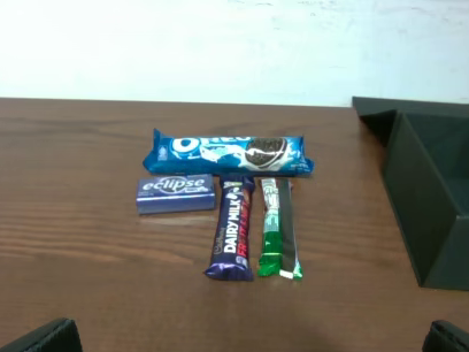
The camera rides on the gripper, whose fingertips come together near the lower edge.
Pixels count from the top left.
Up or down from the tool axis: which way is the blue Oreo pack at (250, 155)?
down
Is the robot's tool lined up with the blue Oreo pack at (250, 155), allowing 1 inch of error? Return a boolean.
False
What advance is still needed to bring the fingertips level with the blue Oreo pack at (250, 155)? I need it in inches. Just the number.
12.7
